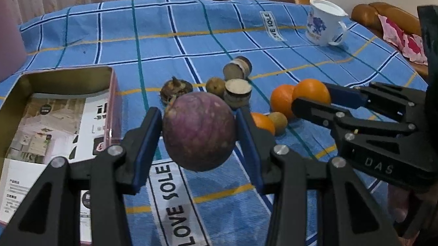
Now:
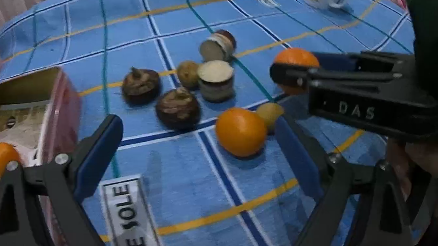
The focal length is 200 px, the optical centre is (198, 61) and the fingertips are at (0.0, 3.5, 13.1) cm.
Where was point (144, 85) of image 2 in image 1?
[182, 92]
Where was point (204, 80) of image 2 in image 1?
[231, 91]
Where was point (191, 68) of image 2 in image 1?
[219, 83]
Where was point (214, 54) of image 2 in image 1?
[234, 74]
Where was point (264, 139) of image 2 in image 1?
[273, 136]
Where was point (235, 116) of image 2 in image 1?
[254, 118]
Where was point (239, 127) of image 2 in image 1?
[259, 124]
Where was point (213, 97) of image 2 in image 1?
[234, 105]
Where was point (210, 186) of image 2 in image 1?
[234, 168]
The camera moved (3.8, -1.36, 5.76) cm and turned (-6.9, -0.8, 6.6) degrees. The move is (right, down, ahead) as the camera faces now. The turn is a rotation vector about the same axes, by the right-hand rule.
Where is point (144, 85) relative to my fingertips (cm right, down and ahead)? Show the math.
Same point in image 1: (182, 92)
Lens distortion: small
Without the rotation = (182, 92) rotated by (6.9, 0.8, -6.6) degrees = (187, 69)
Parallax in x = 187 - 144 = 43 px
Pixels from centre = 187 - 198 = -11 px
Depth = (focal length * move right - pixels from centre * move ahead) / parallax = (200 * 3.8 - (-11) * 5.76) / 43 = (760 - (-63.36)) / 43 = 823.36 / 43 = 19.1 cm
Right of the camera ~ -5.3 cm
Down from the camera ~ 2.4 cm
Offset = (right, down, depth) - fingertips = (-5.3, 2.4, 19.1) - (0.0, 3.5, 13.1) = (-5.3, -1.1, 6.0) cm
Would the fingertips close on that exact spot? no
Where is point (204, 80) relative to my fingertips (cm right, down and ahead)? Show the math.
Same point in image 1: (231, 91)
Lens distortion: small
Without the rotation = (231, 91) rotated by (6.9, 0.8, -6.6) degrees = (235, 63)
Parallax in x = 235 - 204 = 31 px
Pixels from centre = 235 - 198 = 37 px
Depth = (focal length * move right - pixels from centre * move ahead) / parallax = (200 * 3.8 - 37 * 5.76) / 31 = (760 - 213.12) / 31 = 546.88 / 31 = 17.6 cm
Right of the camera = (x - centre x) * depth / focal length = (204 - 198) * 17.6 / 200 = 0.5 cm
Down from the camera = (y - centre y) * depth / focal length = (80 - 61) * 17.6 / 200 = 1.7 cm
Offset = (right, down, depth) - fingertips = (0.5, 1.7, 17.6) - (0.0, 3.5, 13.1) = (0.5, -1.8, 4.5) cm
Would the fingertips close on that exact spot? no
